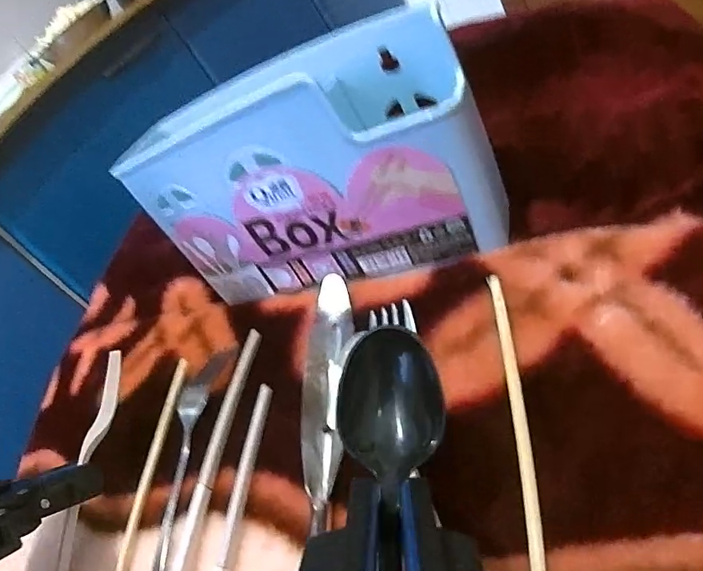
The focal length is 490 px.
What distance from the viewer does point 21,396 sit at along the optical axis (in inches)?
24.33

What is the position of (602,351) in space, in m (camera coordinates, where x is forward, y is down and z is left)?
(0.165, 0.022, -0.093)

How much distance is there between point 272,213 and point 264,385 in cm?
8.4

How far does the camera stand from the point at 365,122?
0.259m

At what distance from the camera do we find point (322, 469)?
18.4cm

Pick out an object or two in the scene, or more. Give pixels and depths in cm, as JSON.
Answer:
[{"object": "wooden chopstick", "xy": [517, 422], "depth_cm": 16.2}, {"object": "white fork", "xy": [100, 422], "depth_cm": 29.3}, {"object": "knife", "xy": [321, 374], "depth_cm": 21.5}, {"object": "black plastic spoon", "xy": [392, 406], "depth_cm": 12.4}]

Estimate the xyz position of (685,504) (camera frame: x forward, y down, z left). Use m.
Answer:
(0.115, 0.064, -0.104)

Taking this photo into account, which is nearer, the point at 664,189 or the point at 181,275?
the point at 664,189

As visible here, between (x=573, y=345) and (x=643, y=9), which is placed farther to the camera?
(x=643, y=9)

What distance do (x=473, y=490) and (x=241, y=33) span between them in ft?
3.264

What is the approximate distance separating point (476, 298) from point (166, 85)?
789mm

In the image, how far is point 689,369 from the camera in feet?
0.466

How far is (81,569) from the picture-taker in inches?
8.76

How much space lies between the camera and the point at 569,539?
0.128 m

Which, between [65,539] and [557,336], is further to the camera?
[65,539]

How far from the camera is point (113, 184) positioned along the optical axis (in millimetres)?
732

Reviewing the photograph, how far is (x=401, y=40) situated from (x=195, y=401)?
0.697ft

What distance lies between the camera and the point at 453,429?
175 millimetres
